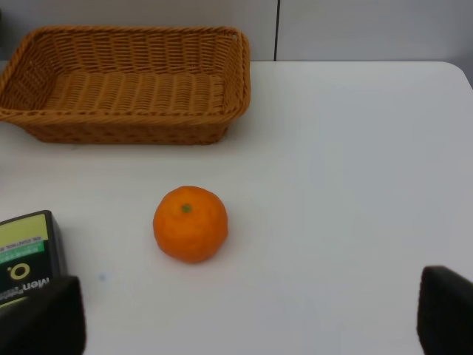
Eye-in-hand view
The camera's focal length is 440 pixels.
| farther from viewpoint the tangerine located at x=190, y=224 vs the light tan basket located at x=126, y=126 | light tan basket |
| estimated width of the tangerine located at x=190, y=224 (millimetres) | 71 |
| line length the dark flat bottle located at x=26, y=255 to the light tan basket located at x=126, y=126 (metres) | 0.179 |
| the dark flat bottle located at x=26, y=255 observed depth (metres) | 0.404 |
